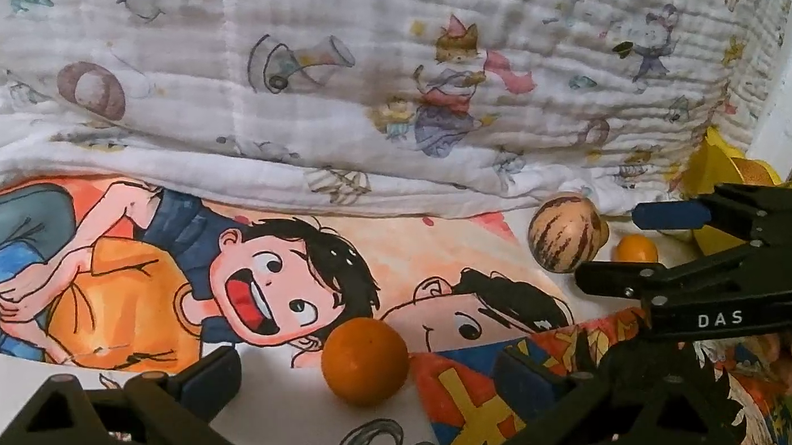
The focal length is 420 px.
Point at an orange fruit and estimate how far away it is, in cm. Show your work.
Location: (365, 361)
Edge pixels: (337, 397), (392, 327)
Size in pixels = √((392 − 337)² + (397 − 327)²) = 89 px
Real size ≈ 3.4 cm
Depth = focal length × real size / size in pixels = 420 × 3.4 / 89 = 16.0 cm
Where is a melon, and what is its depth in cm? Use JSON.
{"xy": [562, 233], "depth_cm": 23.2}
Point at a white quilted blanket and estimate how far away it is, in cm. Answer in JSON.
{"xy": [364, 26], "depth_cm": 16.8}
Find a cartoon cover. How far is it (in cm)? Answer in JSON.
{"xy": [137, 265], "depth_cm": 16.9}
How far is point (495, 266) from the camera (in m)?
0.24
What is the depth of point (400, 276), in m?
0.21
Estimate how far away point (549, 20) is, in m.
0.19
